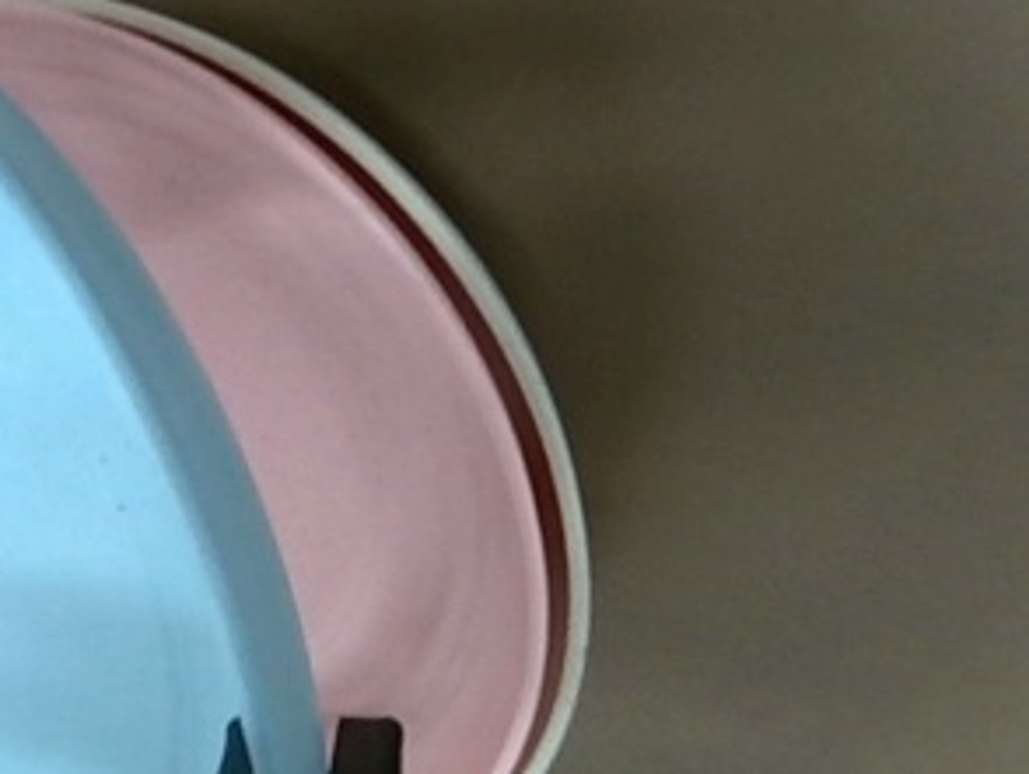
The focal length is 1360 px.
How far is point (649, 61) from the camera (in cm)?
22.5
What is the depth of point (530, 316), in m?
0.25
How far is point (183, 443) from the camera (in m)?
0.14
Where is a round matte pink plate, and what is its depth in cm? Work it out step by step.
Pixel: (376, 379)
Edge pixels: (118, 4), (556, 750)
Size in the image = √((556 - 118)² + (750 - 4)²) = 865 px
Real size ≈ 15.1 cm
Depth = focal length × real size / size in the image = 1360 × 15.1 / 865 = 23.7 cm
